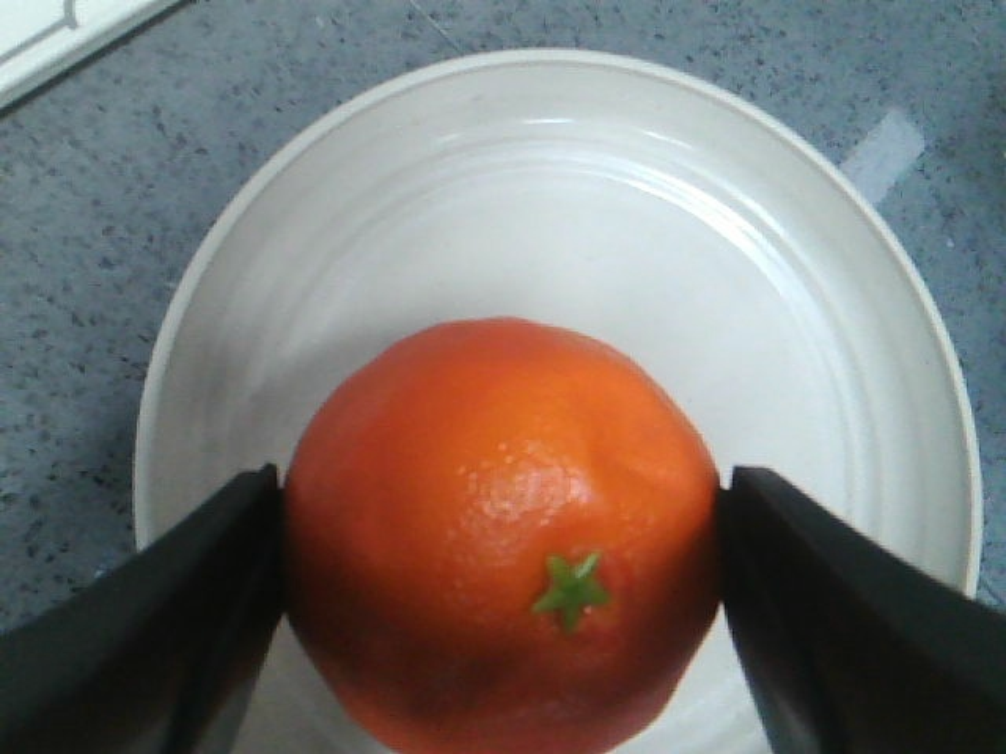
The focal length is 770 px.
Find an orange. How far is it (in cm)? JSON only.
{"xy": [500, 549], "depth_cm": 9.1}
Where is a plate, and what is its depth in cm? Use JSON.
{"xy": [599, 195], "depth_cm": 21.1}
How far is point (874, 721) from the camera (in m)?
0.074
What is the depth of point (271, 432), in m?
0.182
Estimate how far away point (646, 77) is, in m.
0.198
